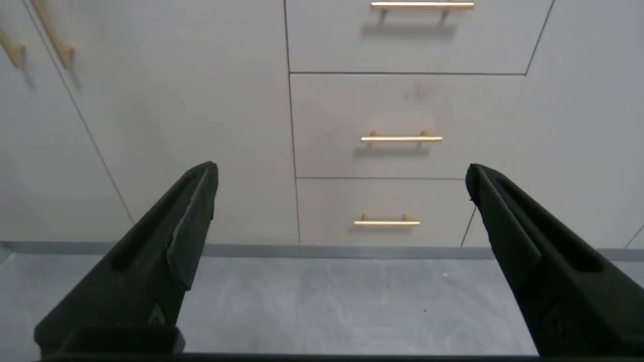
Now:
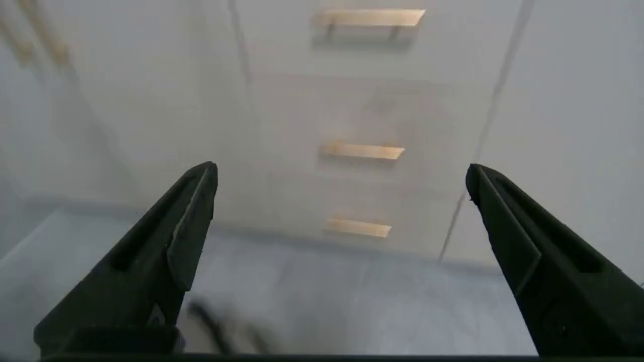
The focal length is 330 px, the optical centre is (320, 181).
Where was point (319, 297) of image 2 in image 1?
[356, 303]
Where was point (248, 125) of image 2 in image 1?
[283, 125]
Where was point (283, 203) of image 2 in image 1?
[307, 211]
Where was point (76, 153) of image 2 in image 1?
[60, 180]
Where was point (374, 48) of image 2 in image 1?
[421, 37]
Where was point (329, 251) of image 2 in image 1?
[352, 258]
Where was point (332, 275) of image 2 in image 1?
[362, 280]
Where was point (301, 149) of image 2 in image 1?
[336, 147]
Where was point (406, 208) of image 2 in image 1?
[432, 199]
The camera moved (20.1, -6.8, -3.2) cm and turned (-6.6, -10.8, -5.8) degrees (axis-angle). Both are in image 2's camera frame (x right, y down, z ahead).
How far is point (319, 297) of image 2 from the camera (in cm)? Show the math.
Same point in image 1: (356, 303)
Lens distortion: small
Corrected for the turn = (356, 303) rotated by (6.6, 10.8, 5.8) degrees = (408, 271)
Disparity in x = 408 − 319 = 89 px
Pixels from centre = 408 − 320 = 88 px
Depth = (focal length × move right − pixels from centre × move ahead) / disparity = (330 × 20.1 − 88 × (-3.2)) / 89 = (6633 − (-281.6)) / 89 = 6914.6 / 89 = 77.7 cm
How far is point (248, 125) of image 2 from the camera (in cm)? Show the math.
Same point in image 1: (283, 125)
Lens distortion: small
Corrected for the turn = (283, 125) rotated by (6.6, 10.8, 5.8) degrees = (353, 85)
Disparity in x = 353 − 248 = 105 px
Pixels from centre = 353 − 320 = 33 px
Depth = (focal length × move right − pixels from centre × move ahead) / disparity = (330 × 20.1 − 33 × (-3.2)) / 105 = (6633 − (-105.6)) / 105 = 6738.6 / 105 = 64.2 cm
